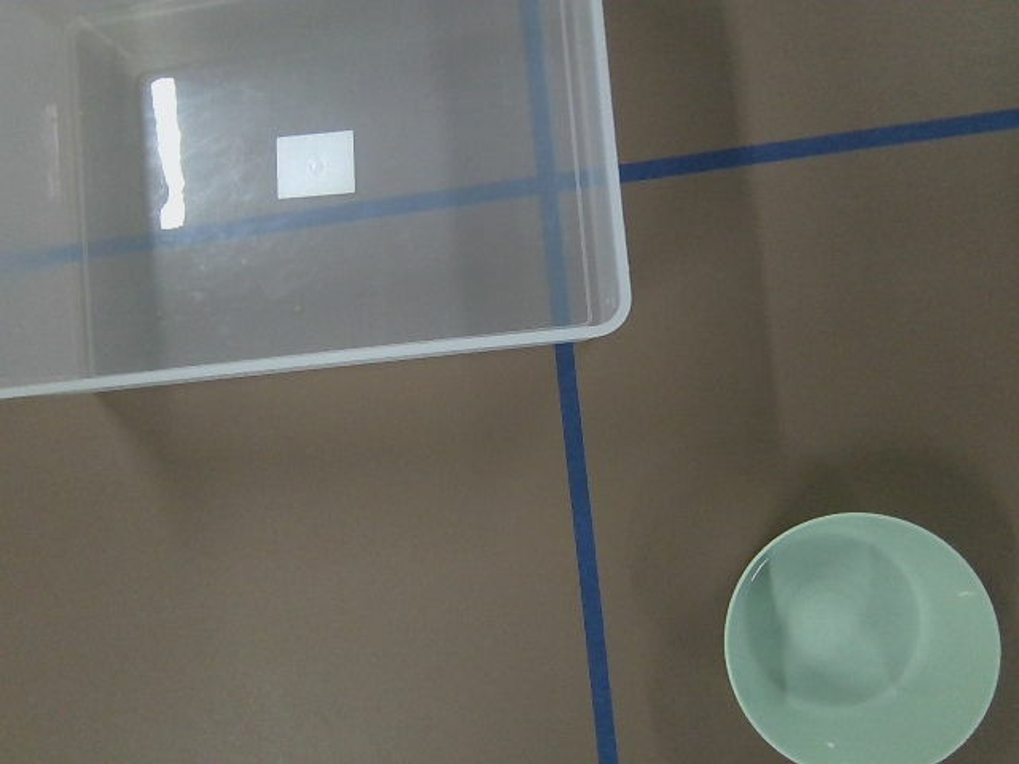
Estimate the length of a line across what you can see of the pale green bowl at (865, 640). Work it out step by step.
Real span ≈ 12.0 cm
Edges: (725, 639), (999, 639)
Apparent span = 999 − 725 = 274 px
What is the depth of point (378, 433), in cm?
40.1
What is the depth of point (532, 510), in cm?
39.0
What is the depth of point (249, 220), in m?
0.414
